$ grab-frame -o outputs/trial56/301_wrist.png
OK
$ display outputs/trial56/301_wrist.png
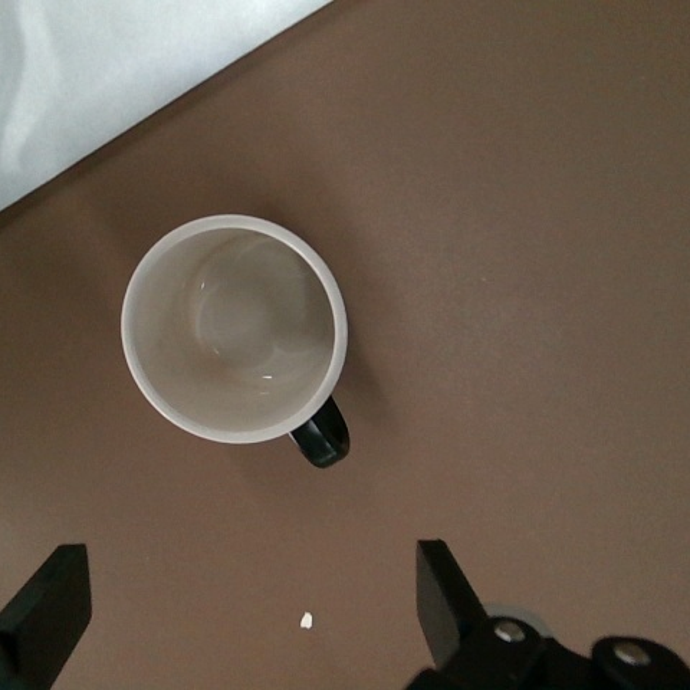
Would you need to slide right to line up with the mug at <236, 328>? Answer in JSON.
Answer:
{"value": false}
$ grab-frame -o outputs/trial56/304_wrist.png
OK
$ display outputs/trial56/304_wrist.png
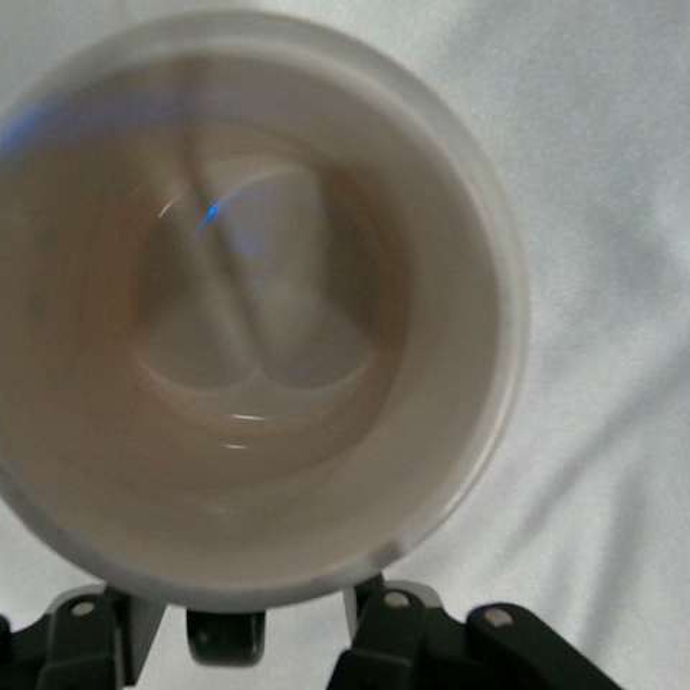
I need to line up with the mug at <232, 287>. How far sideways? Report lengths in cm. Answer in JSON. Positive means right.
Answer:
{"right_cm": -0.6}
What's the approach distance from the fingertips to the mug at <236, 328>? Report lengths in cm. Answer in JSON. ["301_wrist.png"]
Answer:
{"value_cm": 16.1}
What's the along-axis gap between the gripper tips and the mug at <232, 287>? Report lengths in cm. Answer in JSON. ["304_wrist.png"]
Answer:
{"value_cm": 1.0}
